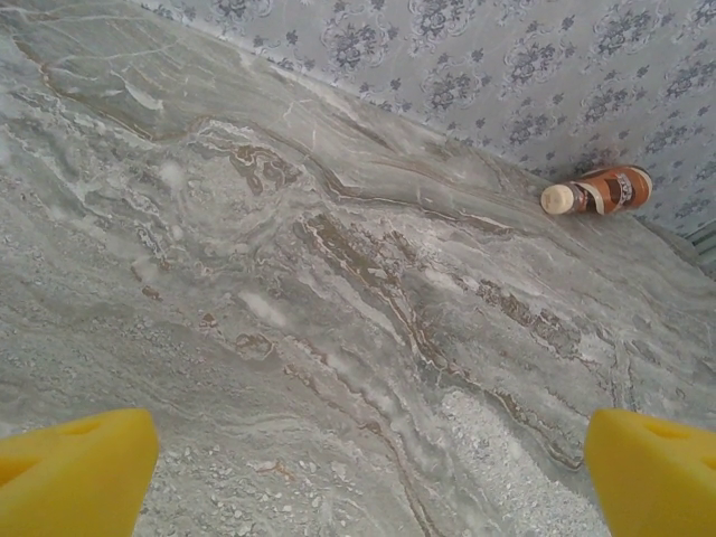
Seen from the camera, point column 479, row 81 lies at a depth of 47 cm.
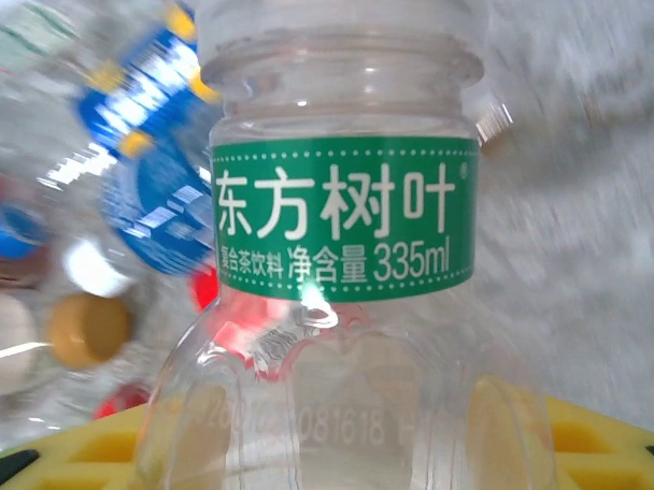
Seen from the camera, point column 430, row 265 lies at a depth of 8 cm.
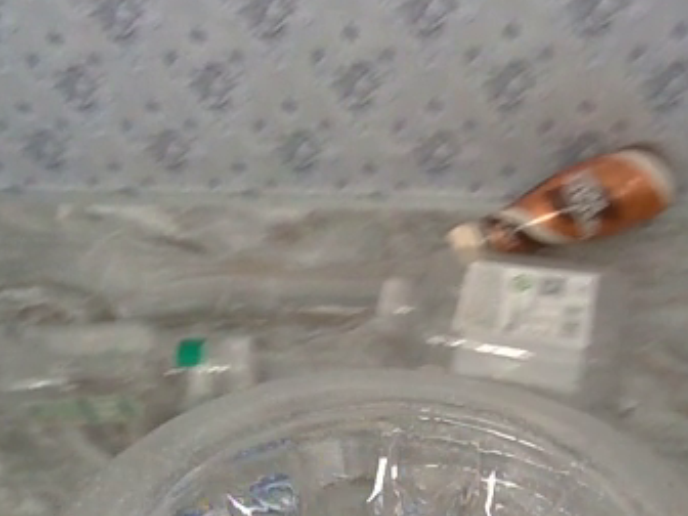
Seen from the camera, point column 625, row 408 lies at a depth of 51 cm.
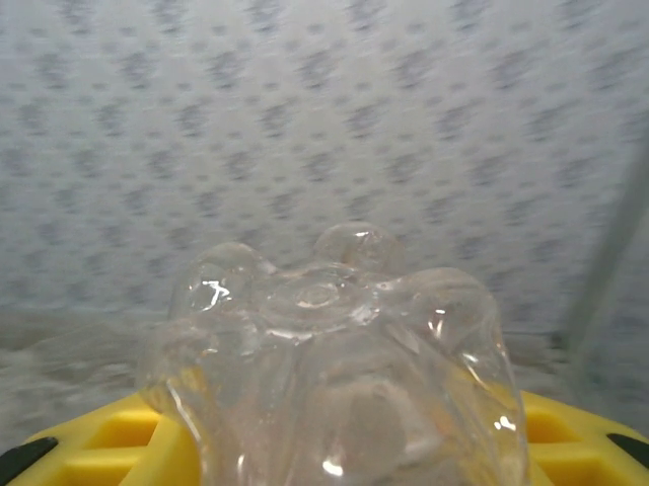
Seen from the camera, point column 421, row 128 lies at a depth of 52 cm.
